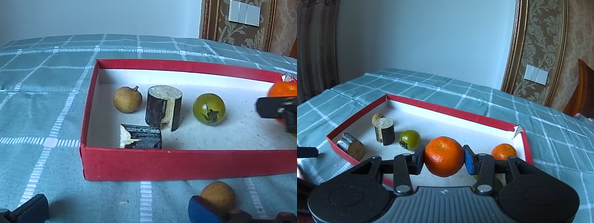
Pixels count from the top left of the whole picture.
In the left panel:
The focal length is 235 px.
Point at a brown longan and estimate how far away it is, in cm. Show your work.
Location: (127, 98)
Edges: (127, 86), (128, 113)
Span in pixels = √((128 - 127)² + (113 - 86)²) = 27 px
Physical span ≈ 2.9 cm
Depth = focal length × physical span / span in pixels = 235 × 2.9 / 27 = 25.2 cm
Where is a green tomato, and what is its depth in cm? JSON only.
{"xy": [209, 108], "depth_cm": 21.8}
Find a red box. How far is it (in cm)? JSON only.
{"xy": [188, 164], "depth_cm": 16.3}
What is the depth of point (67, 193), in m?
0.170
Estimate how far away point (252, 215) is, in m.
0.149
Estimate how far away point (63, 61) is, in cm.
41.4
